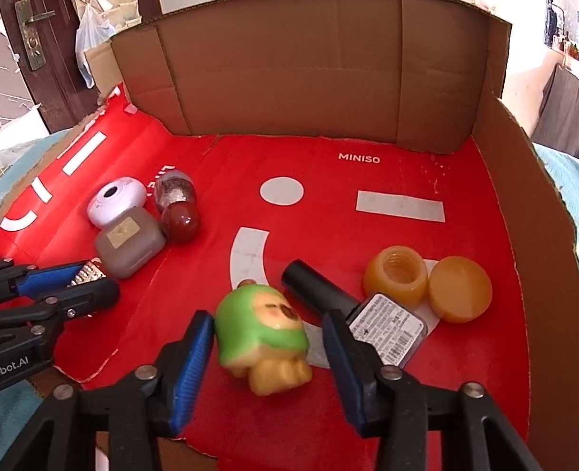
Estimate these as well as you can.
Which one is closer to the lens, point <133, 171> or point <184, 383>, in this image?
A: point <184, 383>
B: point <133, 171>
A
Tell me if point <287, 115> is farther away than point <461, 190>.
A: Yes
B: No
A
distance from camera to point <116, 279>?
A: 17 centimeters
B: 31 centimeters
A
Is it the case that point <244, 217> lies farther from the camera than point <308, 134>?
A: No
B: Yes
A
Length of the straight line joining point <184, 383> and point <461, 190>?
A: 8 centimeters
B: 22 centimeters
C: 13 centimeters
B
